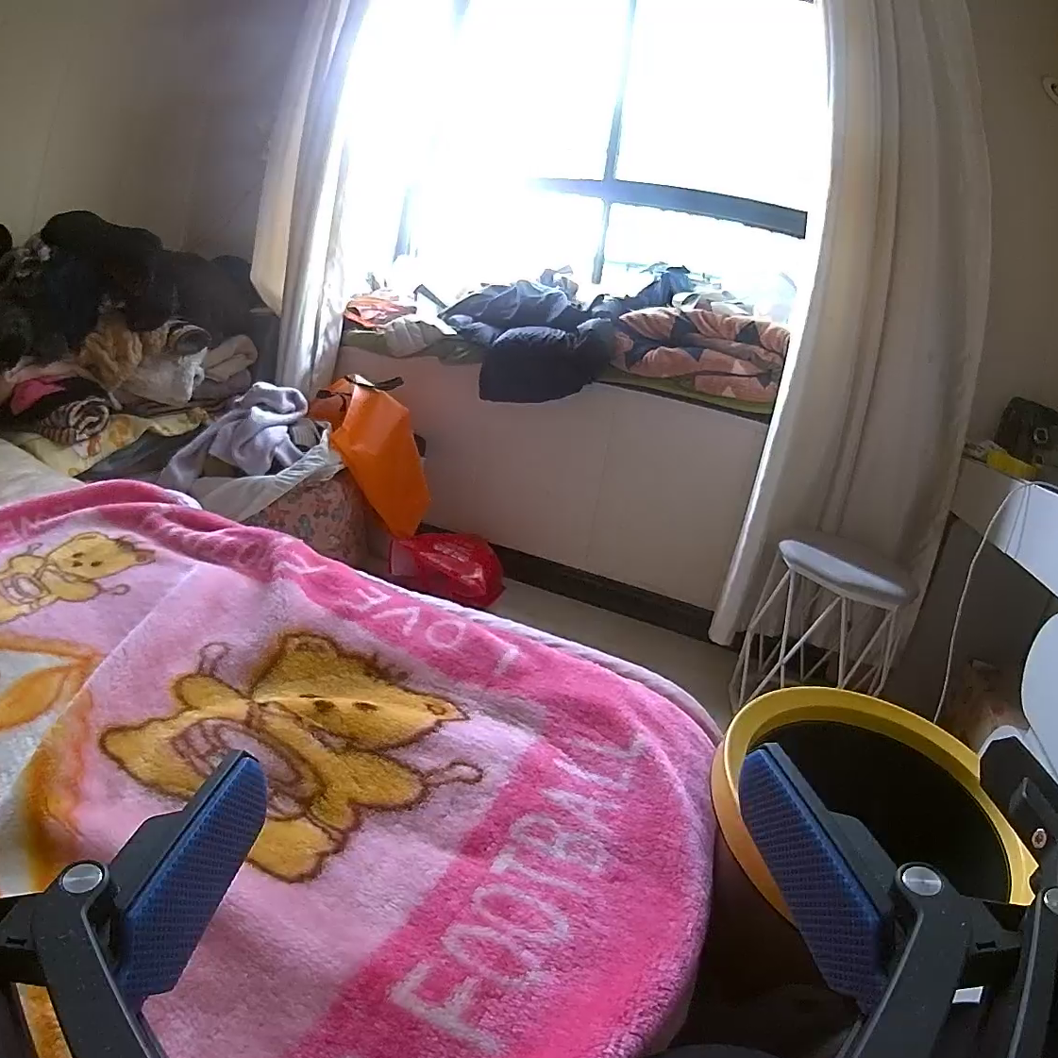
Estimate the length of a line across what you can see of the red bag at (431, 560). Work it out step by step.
Physical size ≈ 33.2 cm
Edges: (391, 550), (502, 578)
Size in the image = sqrt((502 - 391)^2 + (578 - 550)^2) = 114 px
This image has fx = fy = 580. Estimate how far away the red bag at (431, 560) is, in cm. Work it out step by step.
Distance from the camera = focal length * physical size / size in the image = 580 * 33.2 / 114 = 168.9 cm
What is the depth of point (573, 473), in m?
1.61
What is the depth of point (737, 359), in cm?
130.8
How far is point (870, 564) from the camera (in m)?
1.08
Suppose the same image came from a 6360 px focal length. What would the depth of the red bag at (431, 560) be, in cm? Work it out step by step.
Distance from the camera = focal length * physical size / size in the image = 6360 * 33.2 / 114 = 1852.2 cm
